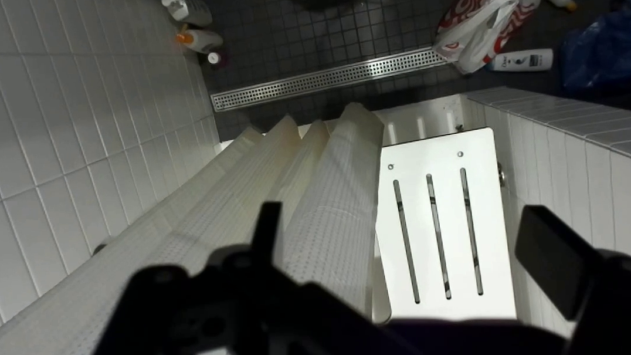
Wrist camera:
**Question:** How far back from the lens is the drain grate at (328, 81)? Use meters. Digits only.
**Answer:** 1.61

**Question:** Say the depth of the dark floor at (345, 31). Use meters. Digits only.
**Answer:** 1.57

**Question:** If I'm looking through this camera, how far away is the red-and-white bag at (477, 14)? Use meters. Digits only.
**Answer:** 1.22

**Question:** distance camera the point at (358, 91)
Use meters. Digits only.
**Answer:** 1.61

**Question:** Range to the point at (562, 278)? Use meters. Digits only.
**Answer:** 0.13

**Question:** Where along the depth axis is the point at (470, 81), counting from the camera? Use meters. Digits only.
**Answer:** 1.55

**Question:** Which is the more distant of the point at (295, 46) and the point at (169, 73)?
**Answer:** point at (295, 46)

